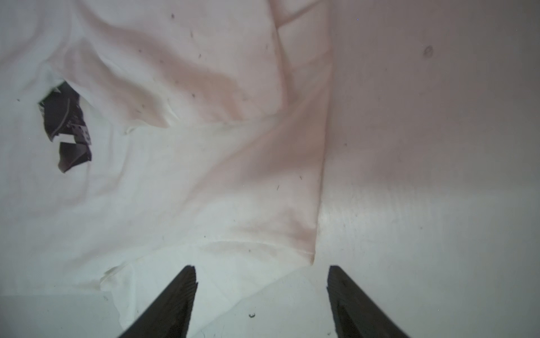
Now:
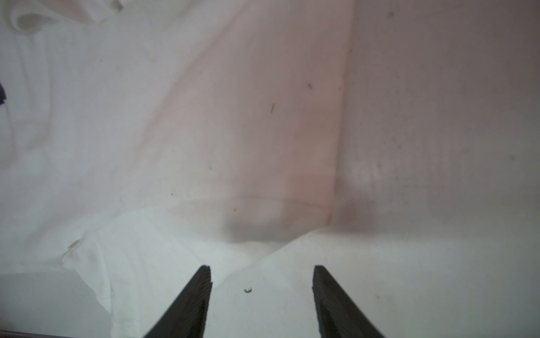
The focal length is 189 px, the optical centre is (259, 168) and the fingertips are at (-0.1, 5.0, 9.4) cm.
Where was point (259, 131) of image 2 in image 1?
[269, 200]
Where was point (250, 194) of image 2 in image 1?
[260, 240]
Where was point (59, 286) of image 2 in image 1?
[84, 308]
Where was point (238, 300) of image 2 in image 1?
[244, 324]
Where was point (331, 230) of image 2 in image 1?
[314, 268]
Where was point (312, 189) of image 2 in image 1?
[301, 239]
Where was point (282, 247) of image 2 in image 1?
[280, 279]
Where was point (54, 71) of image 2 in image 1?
[133, 149]
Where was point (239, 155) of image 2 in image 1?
[254, 213]
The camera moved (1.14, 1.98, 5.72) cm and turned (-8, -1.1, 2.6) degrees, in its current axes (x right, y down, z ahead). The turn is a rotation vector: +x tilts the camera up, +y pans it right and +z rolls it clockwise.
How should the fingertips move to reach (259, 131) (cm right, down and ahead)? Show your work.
Match in image 1: (269, 200)
Lens distortion: small, but non-square pixels can throw off triangulation
Depth by eye ≈ 9.9 cm
Right of the camera = (x - centre x) × depth / focal length = (259 - 259) × 9.9 / 189 = 0.0 cm
Down from the camera = (y - centre y) × depth / focal length = (131 - 168) × 9.9 / 189 = -1.9 cm
Offset = (right, down, depth) - fingertips = (0.0, -1.9, 9.9) - (-0.1, 5.0, 9.4) = (0.1, -6.9, 0.5) cm
Between the fingers? no
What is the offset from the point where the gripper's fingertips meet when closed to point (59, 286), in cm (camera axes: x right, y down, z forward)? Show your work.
Match in image 1: (84, 308)
Lens distortion: small
Without the rotation = (84, 308) rotated by (8, 1.1, -2.6) degrees = (111, 276)
Parallax in x = 111 - 59 = 52 px
Pixels from centre = 111 - 259 = -148 px
Depth = (focal length × move right - pixels from centre × move ahead) / parallax = (189 × 1.14 - (-148) × 5.72) / 52 = (215.46 - (-846.56)) / 52 = 1062.02 / 52 = 20.4 cm
Right of the camera ≈ -21.6 cm
Down from the camera ≈ 11.9 cm
Offset = (right, down, depth) - fingertips = (-21.6, 11.9, 20.4) - (-0.1, 5.0, 9.4) = (-21.5, 6.9, 11.0) cm
Between the fingers? no
